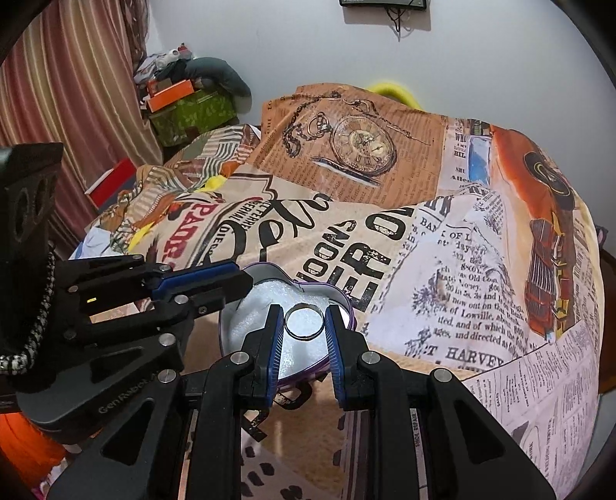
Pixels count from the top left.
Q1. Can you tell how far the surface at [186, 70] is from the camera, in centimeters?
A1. about 94.4 centimeters

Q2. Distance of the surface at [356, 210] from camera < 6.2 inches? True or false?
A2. false

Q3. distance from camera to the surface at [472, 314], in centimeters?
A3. about 15.0 centimeters

